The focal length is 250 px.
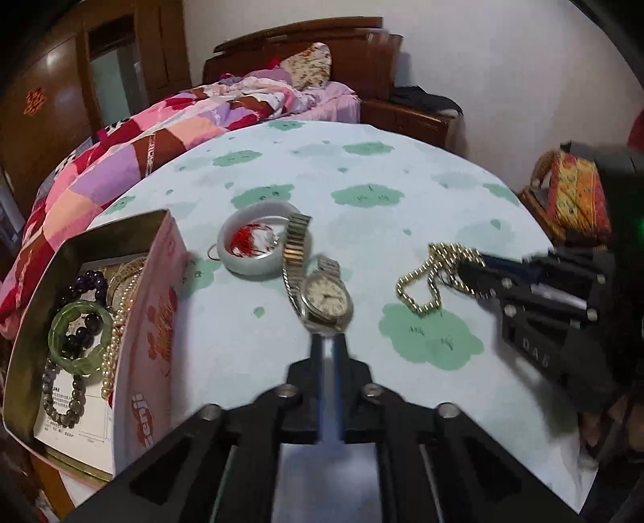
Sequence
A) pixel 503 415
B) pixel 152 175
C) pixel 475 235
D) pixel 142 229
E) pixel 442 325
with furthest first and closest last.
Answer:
1. pixel 152 175
2. pixel 475 235
3. pixel 142 229
4. pixel 442 325
5. pixel 503 415

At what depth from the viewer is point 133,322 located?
0.099 metres

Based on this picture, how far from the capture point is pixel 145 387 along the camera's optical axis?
3.70 inches

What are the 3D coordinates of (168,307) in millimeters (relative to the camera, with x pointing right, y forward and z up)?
(-106, 143, -21)

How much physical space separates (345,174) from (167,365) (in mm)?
252

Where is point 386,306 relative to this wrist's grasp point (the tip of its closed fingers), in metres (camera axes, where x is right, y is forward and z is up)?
(0.040, 0.026, 0.016)

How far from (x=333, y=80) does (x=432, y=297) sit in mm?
1668

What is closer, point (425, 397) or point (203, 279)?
point (425, 397)

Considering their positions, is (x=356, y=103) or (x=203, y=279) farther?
(x=356, y=103)

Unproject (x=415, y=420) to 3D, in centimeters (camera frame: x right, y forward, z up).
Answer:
(3.0, 6.8, -4.7)

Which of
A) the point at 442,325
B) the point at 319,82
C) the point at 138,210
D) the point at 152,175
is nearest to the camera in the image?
the point at 442,325

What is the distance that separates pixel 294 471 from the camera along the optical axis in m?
0.093

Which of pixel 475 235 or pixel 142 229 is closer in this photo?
pixel 142 229

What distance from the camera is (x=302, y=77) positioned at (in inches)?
44.26

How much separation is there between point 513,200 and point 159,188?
0.463 meters

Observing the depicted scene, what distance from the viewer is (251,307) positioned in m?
0.159

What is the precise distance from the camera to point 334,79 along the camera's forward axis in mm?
1217

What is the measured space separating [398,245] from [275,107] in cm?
107.5

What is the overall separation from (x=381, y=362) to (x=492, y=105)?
171.9 centimetres

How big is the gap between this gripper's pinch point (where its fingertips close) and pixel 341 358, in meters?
0.025

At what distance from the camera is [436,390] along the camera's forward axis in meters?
0.117

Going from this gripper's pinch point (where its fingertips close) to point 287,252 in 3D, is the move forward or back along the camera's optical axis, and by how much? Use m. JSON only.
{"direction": "forward", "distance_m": 0.031}

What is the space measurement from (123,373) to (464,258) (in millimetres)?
223

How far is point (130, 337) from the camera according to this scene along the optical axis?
0.305 feet

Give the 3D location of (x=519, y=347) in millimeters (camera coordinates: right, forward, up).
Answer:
(98, 92, -35)

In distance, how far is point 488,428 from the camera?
0.095 metres

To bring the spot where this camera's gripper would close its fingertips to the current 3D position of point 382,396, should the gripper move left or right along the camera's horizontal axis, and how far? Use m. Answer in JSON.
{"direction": "right", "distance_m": 0.021}
